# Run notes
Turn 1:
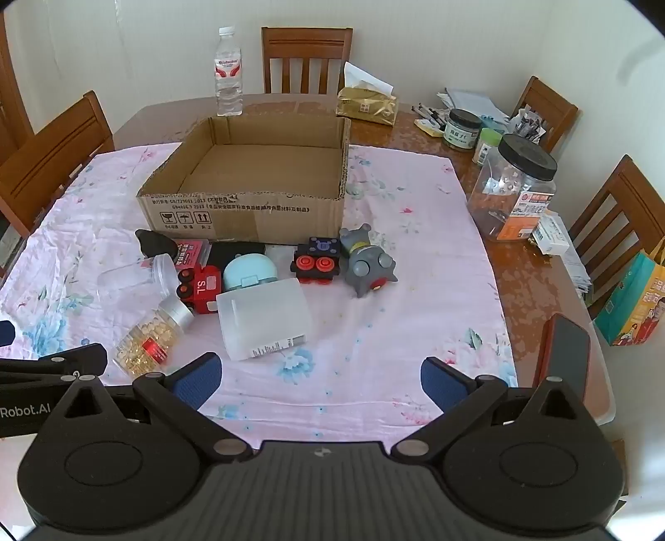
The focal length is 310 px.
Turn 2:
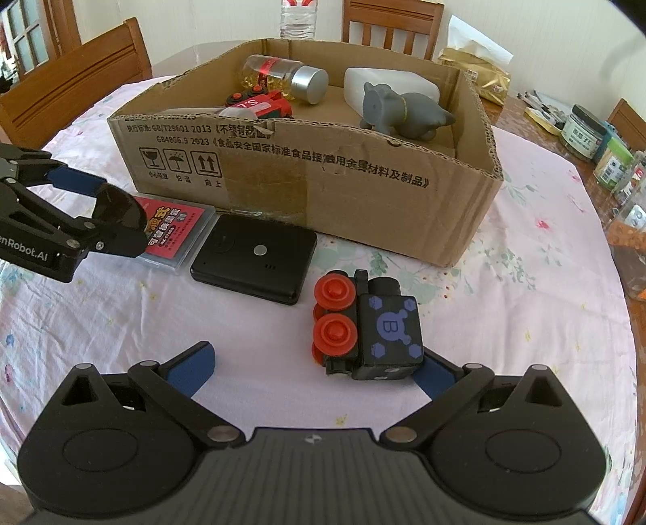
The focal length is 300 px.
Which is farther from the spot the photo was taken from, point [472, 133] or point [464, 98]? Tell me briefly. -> Point [464, 98] is farther.
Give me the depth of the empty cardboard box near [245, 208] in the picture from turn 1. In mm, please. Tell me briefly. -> About 330 mm from the camera.
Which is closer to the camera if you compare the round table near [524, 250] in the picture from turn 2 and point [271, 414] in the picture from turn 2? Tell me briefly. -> Should be point [271, 414] in the picture from turn 2.
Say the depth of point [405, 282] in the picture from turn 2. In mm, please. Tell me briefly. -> 178 mm from the camera.
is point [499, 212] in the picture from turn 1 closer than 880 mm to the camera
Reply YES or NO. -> YES
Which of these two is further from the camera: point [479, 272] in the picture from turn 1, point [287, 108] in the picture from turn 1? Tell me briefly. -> Point [287, 108] in the picture from turn 1 sits farther back.
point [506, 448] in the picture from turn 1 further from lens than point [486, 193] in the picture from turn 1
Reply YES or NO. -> NO
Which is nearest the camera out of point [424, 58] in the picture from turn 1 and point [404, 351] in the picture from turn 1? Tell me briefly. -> Point [404, 351] in the picture from turn 1 sits closer.
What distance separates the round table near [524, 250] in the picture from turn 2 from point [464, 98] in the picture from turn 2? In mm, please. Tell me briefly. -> Best guess: 159 mm.
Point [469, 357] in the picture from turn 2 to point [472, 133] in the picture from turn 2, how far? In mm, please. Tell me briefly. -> About 156 mm.
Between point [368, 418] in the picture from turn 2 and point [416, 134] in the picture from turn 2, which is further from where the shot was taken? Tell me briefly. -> Point [416, 134] in the picture from turn 2 is more distant.
